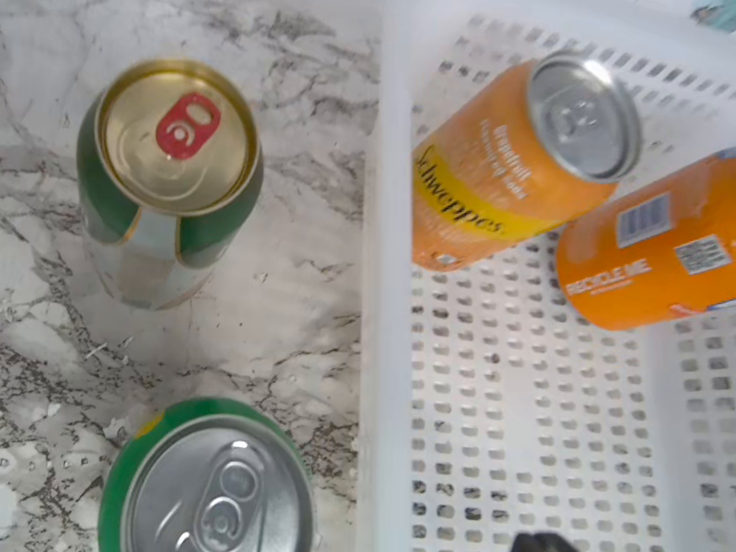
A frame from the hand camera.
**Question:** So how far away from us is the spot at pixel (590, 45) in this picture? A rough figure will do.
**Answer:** 30 centimetres or so.

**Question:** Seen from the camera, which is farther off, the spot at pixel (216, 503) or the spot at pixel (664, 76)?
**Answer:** It's the spot at pixel (664, 76).

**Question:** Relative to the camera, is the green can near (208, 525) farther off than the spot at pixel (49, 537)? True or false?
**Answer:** False

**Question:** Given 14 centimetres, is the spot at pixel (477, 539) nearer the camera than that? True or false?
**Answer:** False

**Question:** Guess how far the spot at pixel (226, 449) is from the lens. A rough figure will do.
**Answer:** The depth is 16 centimetres.

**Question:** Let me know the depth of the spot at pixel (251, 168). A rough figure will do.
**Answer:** About 18 centimetres.

